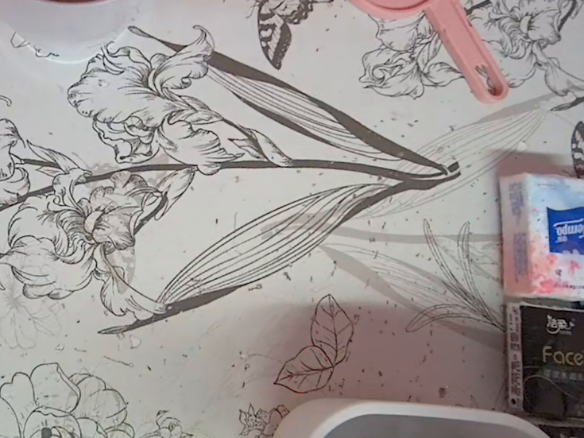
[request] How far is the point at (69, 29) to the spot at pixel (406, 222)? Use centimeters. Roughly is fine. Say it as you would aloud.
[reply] Twenty-six centimetres.
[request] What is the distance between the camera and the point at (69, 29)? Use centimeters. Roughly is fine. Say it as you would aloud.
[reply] Twenty-six centimetres.
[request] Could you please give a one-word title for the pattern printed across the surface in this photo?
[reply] Floral
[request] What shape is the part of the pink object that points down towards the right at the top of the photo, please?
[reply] A long, narrow handle with a rounded end
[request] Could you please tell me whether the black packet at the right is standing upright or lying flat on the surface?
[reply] The black packet is lying flat on the surface.
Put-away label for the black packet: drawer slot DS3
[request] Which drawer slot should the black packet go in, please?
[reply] Drawer slot DS3
